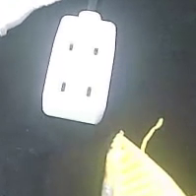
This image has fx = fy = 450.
Of the two, the spot at pixel column 159, row 10 and the spot at pixel column 67, row 56, which one is farther back? The spot at pixel column 159, row 10
Camera distance of the spot at pixel column 7, row 22? No need to be exact. 22 cm
Depth reading at the white outlet socket located at column 79, row 67? No need to be exact. 21 cm
Tell me the distance from the camera to the spot at pixel column 144, row 149. No need to be exact. 22 cm
Compared with the spot at pixel column 127, row 153, is the spot at pixel column 88, row 70 farther from the camera? Yes
Report the point-to-point distance between the spot at pixel column 127, row 153 and the loose white two-prong plug located at column 6, row 12. No need to be exact. 13 cm
For this image, determine the depth of the loose white two-prong plug located at column 6, row 12. No need to be exact. 22 cm
